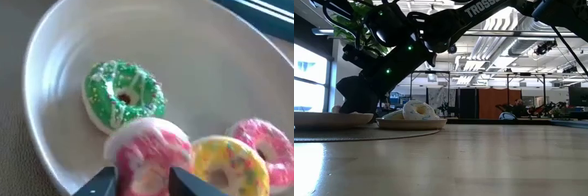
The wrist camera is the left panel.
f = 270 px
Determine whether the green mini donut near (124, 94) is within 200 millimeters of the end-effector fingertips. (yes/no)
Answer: Yes
